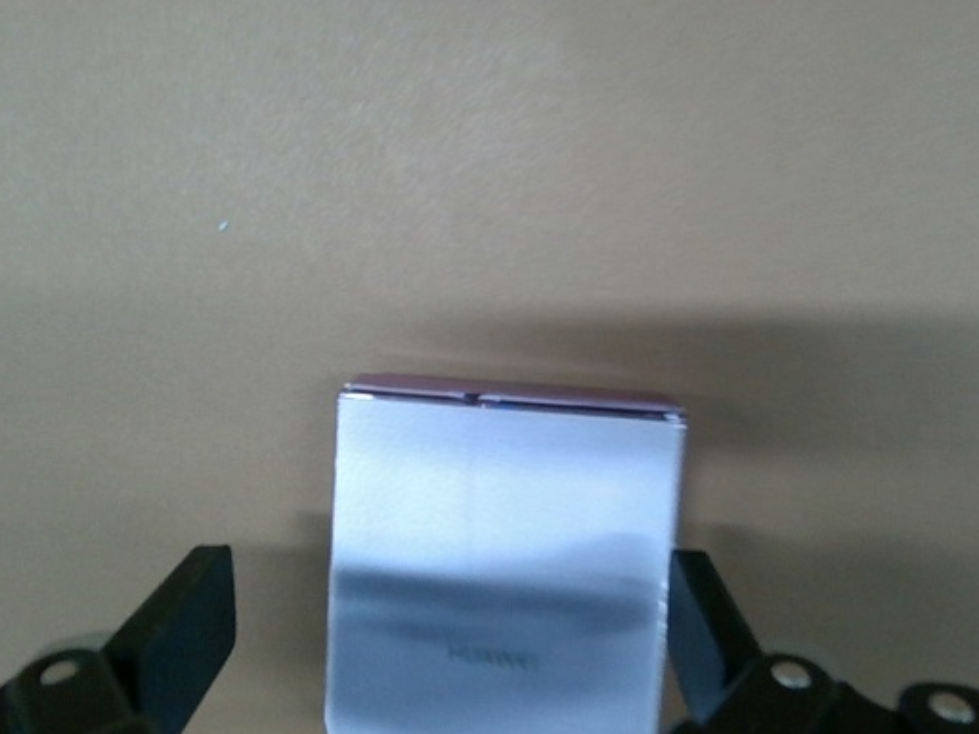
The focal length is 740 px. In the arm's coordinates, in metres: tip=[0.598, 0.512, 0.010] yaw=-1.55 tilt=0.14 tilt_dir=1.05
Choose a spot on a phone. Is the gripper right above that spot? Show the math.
Phone: at (505, 562)
Spot straight below the gripper: (458, 568)
Gap right in the picture ~ 0.011 m
Gap up in the picture ~ 0.004 m
Picture right, in the arm's axes = (cos(yaw), sin(yaw)) = (cos(-1.55), sin(-1.55)) = (0.021, -1.000)
Picture up, in the arm's axes = (-sin(yaw), cos(yaw)) = (1.000, 0.021)
Move = gap right * picture right + gap up * picture up = 0.011 * (0.021, -1.000) + 0.004 * (1.000, 0.021) = (0.004, -0.011) m
Target = tip + move = (0.598, 0.512) + (0.004, -0.011) = (0.602, 0.501) m
Distance to move = sqrt(0.004**2 + (-0.011)**2) = 0.012 m
Lined up (within 0.02 m)? 0.012 < 0.02, so yes
